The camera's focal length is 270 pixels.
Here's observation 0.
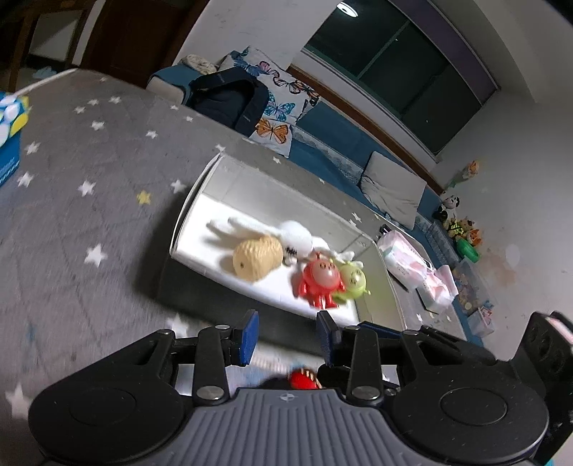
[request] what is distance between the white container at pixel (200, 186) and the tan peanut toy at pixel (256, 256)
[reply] 95 millimeters
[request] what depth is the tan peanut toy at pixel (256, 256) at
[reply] 273 millimeters
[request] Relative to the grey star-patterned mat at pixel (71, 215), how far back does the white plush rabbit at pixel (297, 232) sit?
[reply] 132 millimeters
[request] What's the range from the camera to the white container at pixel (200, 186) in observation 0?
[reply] 262 millimeters
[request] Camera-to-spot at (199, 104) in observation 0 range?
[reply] 1073 millimeters
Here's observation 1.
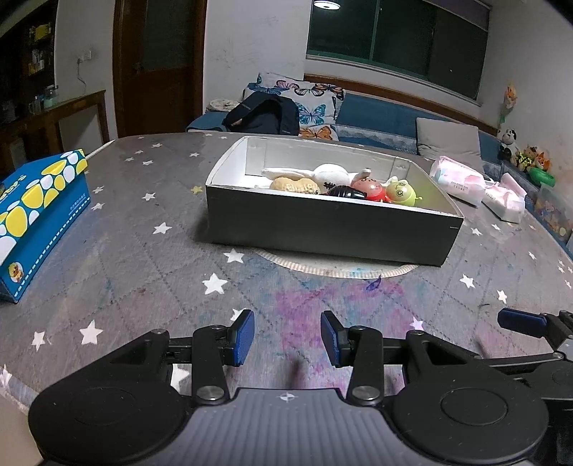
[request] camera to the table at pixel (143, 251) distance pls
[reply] 265 millimeters
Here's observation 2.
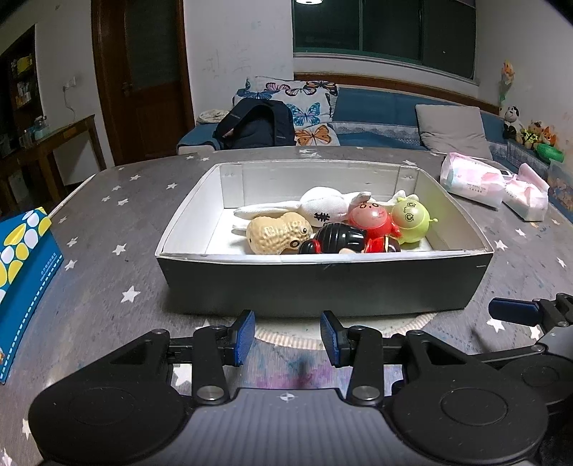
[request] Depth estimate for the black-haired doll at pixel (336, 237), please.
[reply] 224 millimeters
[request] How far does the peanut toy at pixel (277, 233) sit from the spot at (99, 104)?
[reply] 2461 millimeters
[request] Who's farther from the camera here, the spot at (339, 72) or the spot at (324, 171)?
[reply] The spot at (339, 72)
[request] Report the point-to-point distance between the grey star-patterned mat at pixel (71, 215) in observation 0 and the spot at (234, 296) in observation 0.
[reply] 197 millimeters
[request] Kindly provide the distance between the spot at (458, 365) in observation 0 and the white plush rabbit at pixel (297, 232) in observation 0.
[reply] 285 millimeters
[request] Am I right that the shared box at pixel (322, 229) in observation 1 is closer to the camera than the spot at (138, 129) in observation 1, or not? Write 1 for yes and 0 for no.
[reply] 1
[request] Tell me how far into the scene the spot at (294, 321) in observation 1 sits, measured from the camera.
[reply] 219 millimeters
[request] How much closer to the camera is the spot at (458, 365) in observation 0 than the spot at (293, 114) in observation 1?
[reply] 1193 millimeters
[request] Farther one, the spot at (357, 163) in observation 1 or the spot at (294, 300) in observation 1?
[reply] The spot at (357, 163) in observation 1
